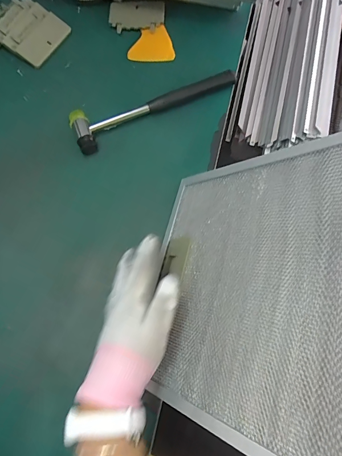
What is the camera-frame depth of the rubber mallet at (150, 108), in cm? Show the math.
Edges: (78, 146), (232, 70)
Real size across the view: about 24.7 cm
Apparent size = sqrt((232 - 78)^2 + (146 - 70)^2) = 172 px
Focal length: about 330 px
Distance = focal length * real size / apparent size = 330 * 24.7 / 172 = 47.4 cm
